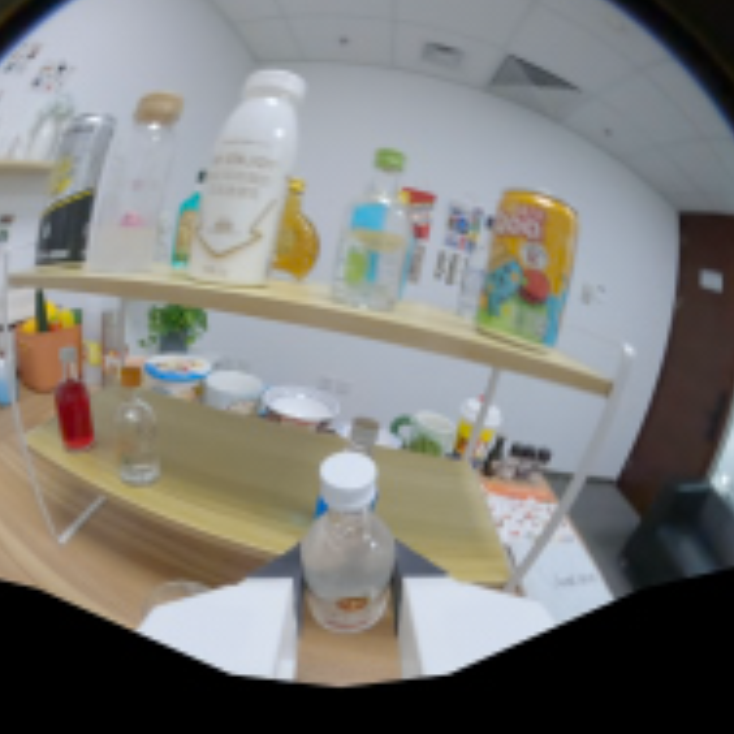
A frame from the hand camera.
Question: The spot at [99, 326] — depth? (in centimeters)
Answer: About 59.8 cm

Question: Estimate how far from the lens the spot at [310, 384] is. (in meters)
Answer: About 2.105 m

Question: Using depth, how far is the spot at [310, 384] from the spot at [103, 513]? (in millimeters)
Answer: About 1780 mm

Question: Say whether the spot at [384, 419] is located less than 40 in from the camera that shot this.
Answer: No

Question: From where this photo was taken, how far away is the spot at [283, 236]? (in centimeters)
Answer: About 27.2 cm

